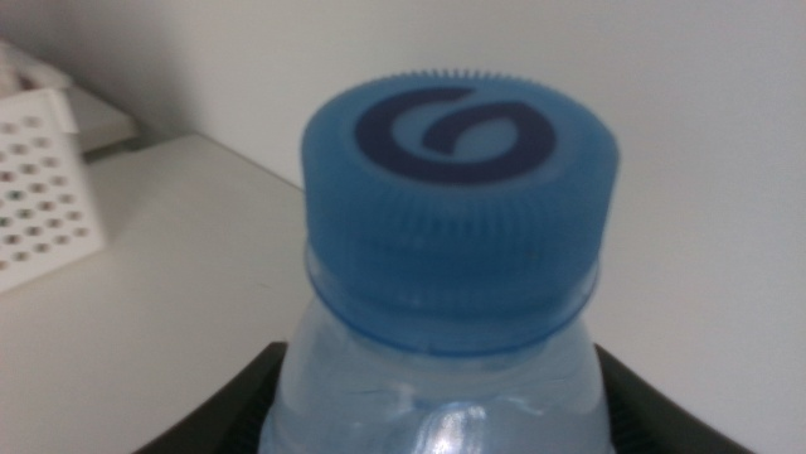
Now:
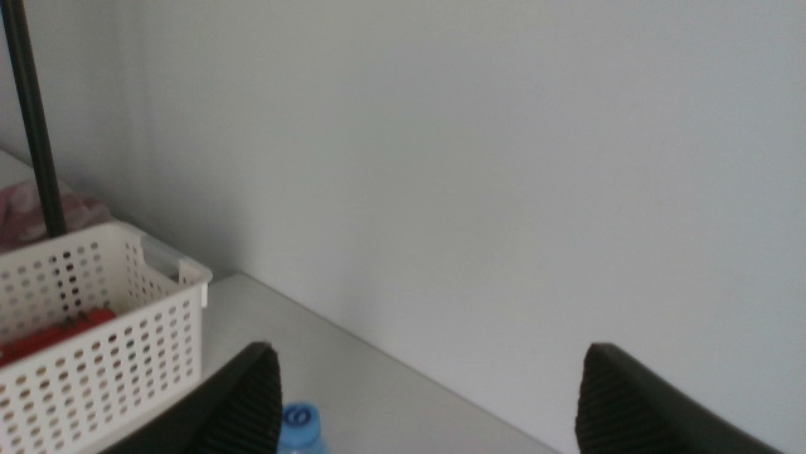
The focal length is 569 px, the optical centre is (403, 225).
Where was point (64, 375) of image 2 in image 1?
out of view
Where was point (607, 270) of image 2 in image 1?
out of view
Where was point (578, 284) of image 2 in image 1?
[607, 37]
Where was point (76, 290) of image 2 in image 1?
out of view
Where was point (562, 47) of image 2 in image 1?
out of view
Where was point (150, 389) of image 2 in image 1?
[16, 248]
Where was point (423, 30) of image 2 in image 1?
out of view
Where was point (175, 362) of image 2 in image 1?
[49, 213]
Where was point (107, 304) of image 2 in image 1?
hidden
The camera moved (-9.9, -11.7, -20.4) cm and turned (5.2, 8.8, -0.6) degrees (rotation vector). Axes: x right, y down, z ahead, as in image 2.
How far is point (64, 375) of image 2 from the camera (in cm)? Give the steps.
Match in image 1: out of view, so can't triangulate
Depth by eye ≈ 49.4 cm
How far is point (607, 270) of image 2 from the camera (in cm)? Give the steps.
Match in image 1: out of view, so can't triangulate
Depth by eye ≈ 48.5 cm
